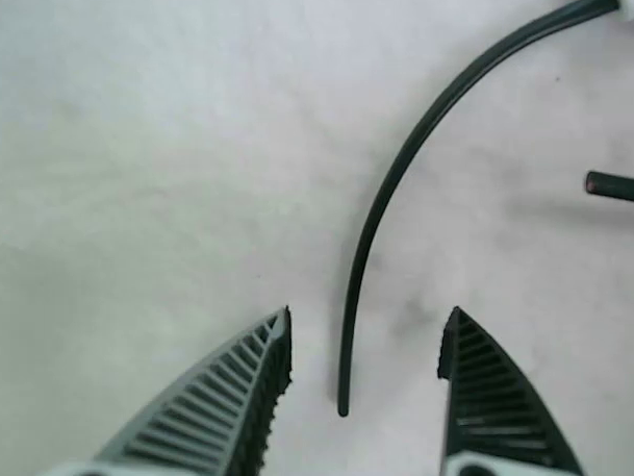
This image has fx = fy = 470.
> Estimate the distance from the camera to point [588, 465]. (in inches)
Around 5.4 in.
> Would you say point [47, 79] sits under 2 in away from the camera? True or false?
False
> Give me the range from the camera to point [583, 181]. (in inches)
About 4.6 in from the camera.
> Estimate how far from the lens point [187, 306] is. (in inches)
Approximately 5.3 in.
> Camera-to-point [587, 298] range (inches)?
It's 4.9 in away.
